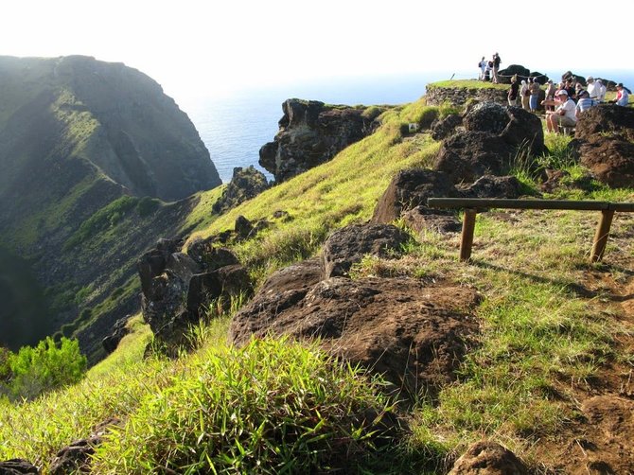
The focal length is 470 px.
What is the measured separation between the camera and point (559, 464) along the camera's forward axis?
3.69 metres

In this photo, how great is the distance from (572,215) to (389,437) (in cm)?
703

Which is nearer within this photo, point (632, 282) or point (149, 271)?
point (632, 282)

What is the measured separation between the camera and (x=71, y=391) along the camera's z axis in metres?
8.16

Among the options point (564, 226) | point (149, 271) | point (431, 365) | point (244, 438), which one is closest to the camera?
point (244, 438)

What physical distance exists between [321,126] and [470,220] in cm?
3384

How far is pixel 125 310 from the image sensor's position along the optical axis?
65750mm

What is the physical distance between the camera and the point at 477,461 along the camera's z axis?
3299mm

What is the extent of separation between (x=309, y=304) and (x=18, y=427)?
152 inches

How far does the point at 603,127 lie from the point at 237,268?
11.1m

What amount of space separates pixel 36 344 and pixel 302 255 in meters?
73.2

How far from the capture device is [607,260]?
23.5 feet

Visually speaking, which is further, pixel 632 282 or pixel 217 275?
pixel 217 275

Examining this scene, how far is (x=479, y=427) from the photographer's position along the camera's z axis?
4.10 m

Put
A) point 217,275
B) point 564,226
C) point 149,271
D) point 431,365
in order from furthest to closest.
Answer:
point 149,271
point 217,275
point 564,226
point 431,365

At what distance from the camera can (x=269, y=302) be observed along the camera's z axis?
6469mm

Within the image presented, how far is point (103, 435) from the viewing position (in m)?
4.01

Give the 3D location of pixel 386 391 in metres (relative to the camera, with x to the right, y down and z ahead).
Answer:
(0.66, 1.45, 4.47)

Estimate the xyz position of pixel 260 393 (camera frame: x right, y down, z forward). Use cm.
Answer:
(-42, 116, 352)

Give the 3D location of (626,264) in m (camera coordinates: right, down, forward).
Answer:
(4.62, 0.40, 7.05)

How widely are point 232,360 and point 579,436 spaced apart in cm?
297

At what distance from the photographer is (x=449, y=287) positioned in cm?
657

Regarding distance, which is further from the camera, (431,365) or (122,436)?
(431,365)
